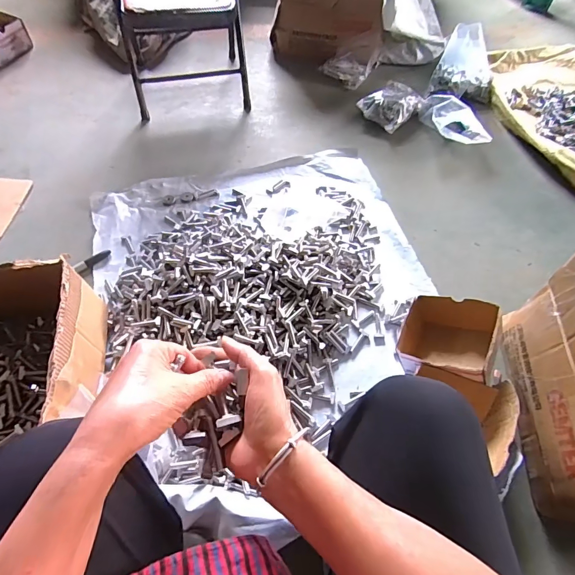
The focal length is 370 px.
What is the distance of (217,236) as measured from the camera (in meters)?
0.796

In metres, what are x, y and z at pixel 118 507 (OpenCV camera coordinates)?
(-0.124, 0.161, 0.274)

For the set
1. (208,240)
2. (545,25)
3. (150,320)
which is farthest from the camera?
(545,25)

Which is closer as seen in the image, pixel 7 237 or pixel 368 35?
pixel 7 237

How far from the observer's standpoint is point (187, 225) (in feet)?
2.837

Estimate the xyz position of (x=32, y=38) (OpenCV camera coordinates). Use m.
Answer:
(-0.899, -0.880, 1.323)

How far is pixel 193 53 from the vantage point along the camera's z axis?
130.4cm

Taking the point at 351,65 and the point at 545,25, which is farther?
the point at 545,25

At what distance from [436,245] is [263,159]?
50.0 centimetres

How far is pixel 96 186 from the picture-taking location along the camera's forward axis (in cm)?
96.3

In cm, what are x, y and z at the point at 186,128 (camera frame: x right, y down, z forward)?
(-29.7, -46.9, 110.2)

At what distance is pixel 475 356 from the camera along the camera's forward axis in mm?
671

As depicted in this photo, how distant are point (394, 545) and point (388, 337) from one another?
51.9 cm

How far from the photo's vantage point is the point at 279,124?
1.111 meters

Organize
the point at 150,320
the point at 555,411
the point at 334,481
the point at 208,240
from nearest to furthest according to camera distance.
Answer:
the point at 334,481 → the point at 555,411 → the point at 150,320 → the point at 208,240

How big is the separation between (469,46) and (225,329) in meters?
1.055

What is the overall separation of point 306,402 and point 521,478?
0.377m

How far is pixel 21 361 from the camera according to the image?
633 millimetres

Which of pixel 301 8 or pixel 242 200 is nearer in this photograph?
pixel 242 200

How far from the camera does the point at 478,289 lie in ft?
2.694

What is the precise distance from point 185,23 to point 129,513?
1087 millimetres

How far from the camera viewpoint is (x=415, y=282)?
0.821m

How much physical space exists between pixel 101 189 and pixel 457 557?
1017 millimetres
